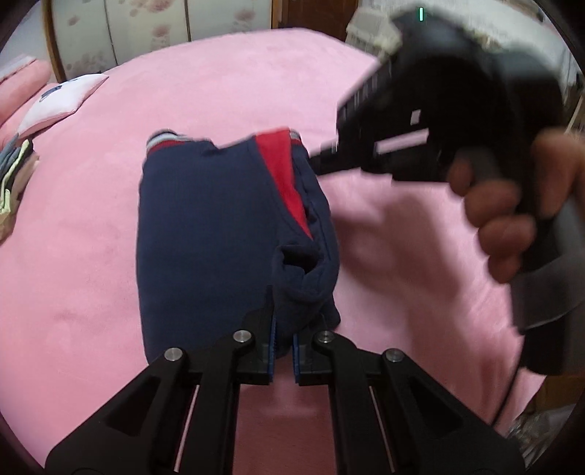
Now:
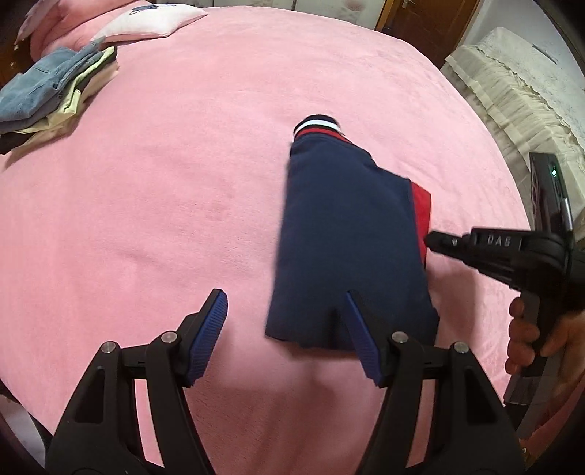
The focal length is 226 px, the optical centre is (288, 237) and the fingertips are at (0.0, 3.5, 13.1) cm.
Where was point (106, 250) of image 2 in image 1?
[46, 319]
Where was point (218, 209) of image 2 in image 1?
[109, 252]
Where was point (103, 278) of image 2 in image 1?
[50, 345]
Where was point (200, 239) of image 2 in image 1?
[101, 284]
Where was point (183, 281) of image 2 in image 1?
[98, 326]
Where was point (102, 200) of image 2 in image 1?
[37, 278]
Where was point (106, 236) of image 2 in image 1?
[44, 307]
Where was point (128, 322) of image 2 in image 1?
[74, 374]
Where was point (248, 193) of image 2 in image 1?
[130, 228]
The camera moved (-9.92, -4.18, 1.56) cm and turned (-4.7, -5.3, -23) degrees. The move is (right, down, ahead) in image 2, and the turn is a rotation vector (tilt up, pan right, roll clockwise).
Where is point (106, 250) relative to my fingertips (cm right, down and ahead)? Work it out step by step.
Match in image 1: (46, 319)
Lens distortion: too large to triangulate
Depth by eye: about 18.6 cm
Right of the camera: about -19.8 cm
Down from the camera: about 1.4 cm
Offset = (right, down, depth) - fingertips = (-19.8, 1.4, 18.6) - (0.0, 3.5, 13.1) = (-19.8, -2.1, 5.5) cm
If I closed now, would that point be between the fingertips? no
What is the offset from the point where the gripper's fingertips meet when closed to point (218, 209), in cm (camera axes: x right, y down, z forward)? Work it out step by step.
Match in image 1: (109, 252)
Lens distortion: too large to triangulate
Depth by eye: about 22.9 cm
Right of the camera: about -7.4 cm
Down from the camera: about -3.0 cm
Offset = (right, down, depth) - fingertips = (-7.4, -3.0, 22.9) - (0.0, 3.5, 13.1) = (-7.4, -6.5, 9.8) cm
If I closed now, would that point be between the fingertips? no
